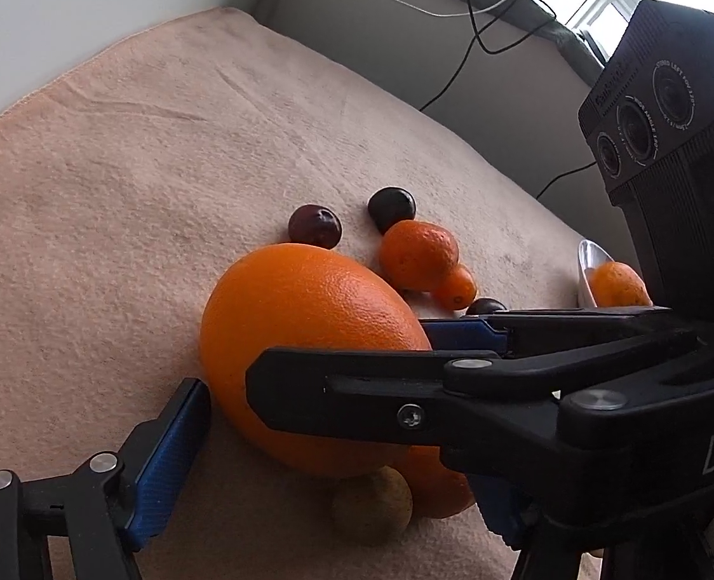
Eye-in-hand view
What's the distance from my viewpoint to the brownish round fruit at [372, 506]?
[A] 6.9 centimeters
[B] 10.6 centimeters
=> B
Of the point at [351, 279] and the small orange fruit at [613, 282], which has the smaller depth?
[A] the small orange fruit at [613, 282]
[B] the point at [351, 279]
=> B
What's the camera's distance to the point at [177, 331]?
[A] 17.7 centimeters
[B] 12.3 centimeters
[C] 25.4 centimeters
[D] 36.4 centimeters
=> B
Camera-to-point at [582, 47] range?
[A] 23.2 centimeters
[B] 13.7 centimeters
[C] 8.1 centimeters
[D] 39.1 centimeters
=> D
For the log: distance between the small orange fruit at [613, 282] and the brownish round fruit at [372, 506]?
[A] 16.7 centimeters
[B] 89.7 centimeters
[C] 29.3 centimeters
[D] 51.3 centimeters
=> C
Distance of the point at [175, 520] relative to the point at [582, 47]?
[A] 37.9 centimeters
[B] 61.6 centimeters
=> B
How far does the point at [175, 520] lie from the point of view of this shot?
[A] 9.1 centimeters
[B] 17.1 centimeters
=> A
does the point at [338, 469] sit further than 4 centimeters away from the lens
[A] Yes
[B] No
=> A
